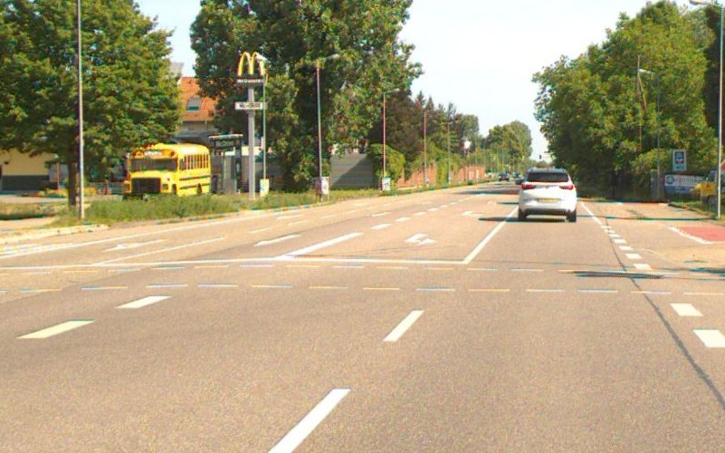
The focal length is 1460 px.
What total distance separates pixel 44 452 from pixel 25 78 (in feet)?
162

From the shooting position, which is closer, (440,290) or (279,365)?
(279,365)

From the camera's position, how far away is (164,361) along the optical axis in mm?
12027

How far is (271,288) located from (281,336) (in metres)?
5.67

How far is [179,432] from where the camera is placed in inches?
349

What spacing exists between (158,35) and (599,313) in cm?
4551

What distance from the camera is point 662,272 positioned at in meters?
22.6

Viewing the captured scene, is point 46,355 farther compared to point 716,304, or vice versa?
point 716,304

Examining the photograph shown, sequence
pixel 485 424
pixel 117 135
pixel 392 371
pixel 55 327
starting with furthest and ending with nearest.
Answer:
pixel 117 135 > pixel 55 327 > pixel 392 371 > pixel 485 424

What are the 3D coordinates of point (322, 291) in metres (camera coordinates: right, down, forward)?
(-0.49, 0.78, 18.73)

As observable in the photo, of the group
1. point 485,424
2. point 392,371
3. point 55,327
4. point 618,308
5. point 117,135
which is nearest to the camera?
point 485,424

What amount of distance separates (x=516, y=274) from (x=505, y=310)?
5.81 metres

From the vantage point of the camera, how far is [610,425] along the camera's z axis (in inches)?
354

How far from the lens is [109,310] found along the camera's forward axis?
1640cm

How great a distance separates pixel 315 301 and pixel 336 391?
7.19 meters

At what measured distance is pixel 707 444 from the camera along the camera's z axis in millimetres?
8199

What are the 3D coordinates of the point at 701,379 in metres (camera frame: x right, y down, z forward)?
(2.53, 1.10, 10.80)

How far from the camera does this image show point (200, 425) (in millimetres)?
9068

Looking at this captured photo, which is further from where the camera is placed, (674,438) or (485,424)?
(485,424)

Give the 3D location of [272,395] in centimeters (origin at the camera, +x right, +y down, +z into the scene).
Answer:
(-60, 110, 1028)

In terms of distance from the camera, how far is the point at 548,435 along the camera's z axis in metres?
8.51

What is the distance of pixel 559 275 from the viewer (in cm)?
2149

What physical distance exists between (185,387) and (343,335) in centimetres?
338
